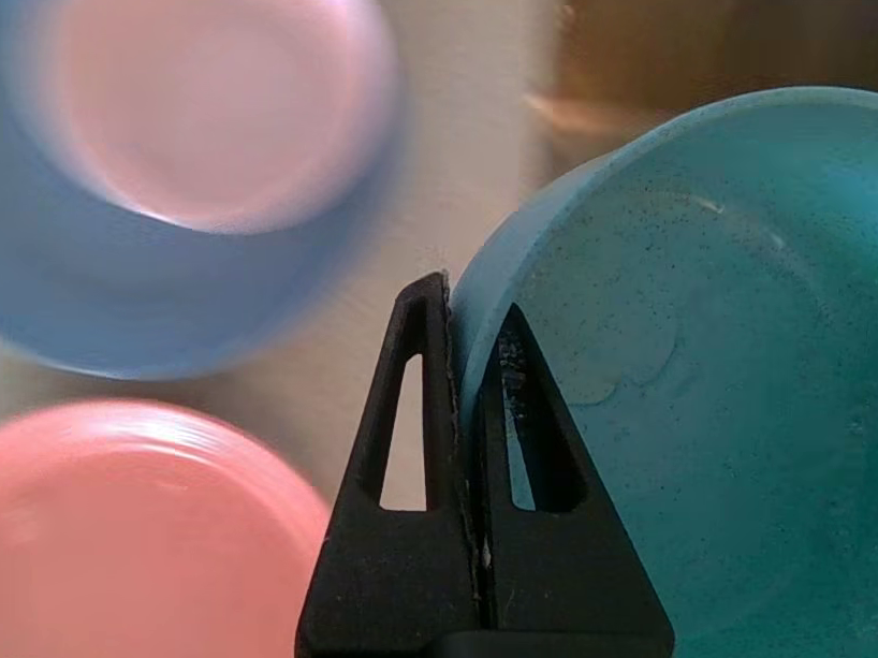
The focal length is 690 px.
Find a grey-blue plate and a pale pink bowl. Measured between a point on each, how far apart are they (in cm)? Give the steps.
Grey-blue plate: pixel (6, 269), depth ≈ 27.5 cm
Pale pink bowl: pixel (208, 88), depth ≈ 29.0 cm
Gap in the image plane ≈ 11.0 cm
Depth gap = 29.0 - 27.5 = 1.5 cm
Straight-line distance = √(gap in the image plane² + depth gap²) = √(11.0² + 1.5²) = 11.1 cm
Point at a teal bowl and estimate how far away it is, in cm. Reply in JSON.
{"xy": [778, 409], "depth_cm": 17.9}
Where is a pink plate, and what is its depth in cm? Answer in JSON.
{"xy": [91, 550], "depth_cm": 28.1}
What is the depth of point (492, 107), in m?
0.31
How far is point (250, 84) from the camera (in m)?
0.29
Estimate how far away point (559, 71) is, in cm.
31.2
